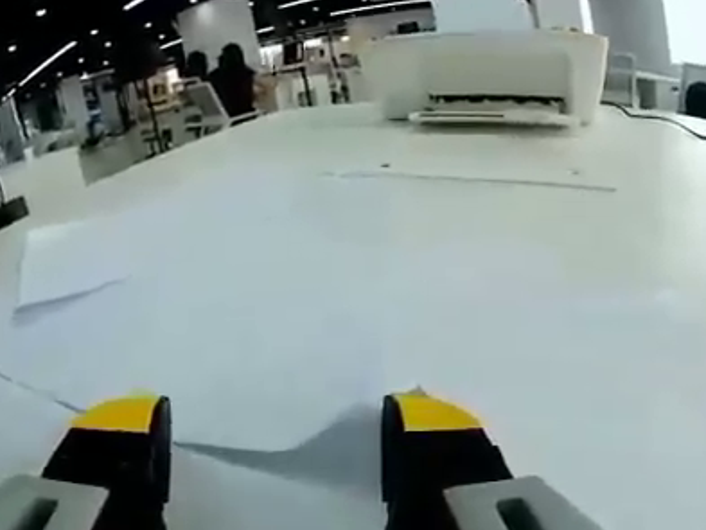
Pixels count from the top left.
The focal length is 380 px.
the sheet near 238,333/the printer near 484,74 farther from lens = printer
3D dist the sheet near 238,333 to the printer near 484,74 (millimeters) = 576
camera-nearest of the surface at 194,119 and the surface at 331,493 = surface at 331,493
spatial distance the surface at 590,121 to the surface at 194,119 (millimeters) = 3340
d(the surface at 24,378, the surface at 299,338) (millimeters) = 152
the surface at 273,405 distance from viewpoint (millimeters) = 136
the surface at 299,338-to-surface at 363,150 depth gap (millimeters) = 306
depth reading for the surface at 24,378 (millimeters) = 138
